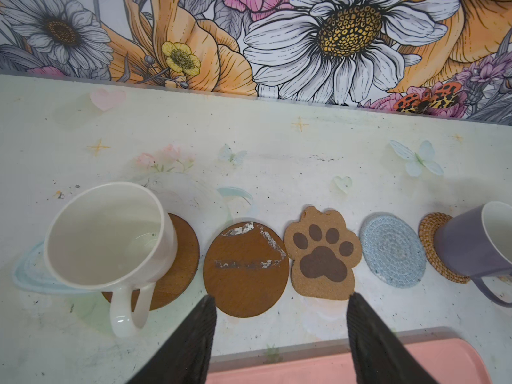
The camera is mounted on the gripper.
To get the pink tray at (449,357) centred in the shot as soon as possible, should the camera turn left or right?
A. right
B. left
A
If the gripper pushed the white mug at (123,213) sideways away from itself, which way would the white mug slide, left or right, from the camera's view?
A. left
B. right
A
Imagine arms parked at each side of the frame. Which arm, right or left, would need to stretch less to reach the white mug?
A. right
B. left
B
